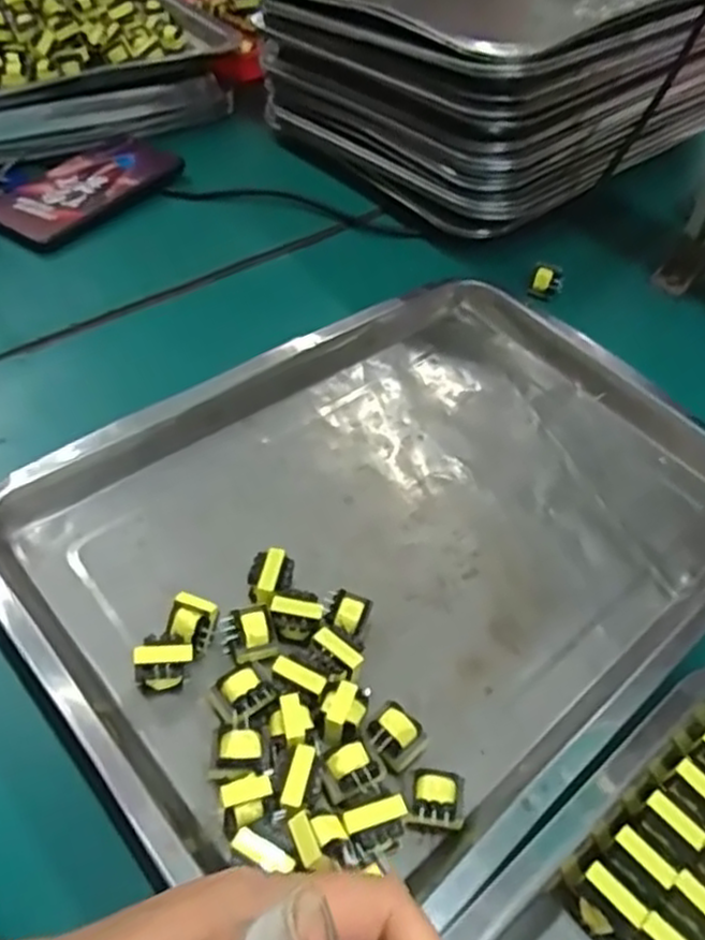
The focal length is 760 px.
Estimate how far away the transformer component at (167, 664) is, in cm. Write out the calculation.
Opposite edges: (132, 659), (194, 659)
Actual span ≈ 2.8 cm
Span in the image = 194 - 132 = 62 px
Distance from the camera = focal length × actual span / span in the image = 760 × 2.8 / 62 = 34.3 cm
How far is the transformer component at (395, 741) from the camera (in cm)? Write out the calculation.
Opposite edges: (371, 720), (414, 760)
Actual span ≈ 2.5 cm
Span in the image = √((414 - 371)² + (760 - 720)²) = 59 px
Distance from the camera = focal length × actual span / span in the image = 760 × 2.5 / 59 = 32.2 cm
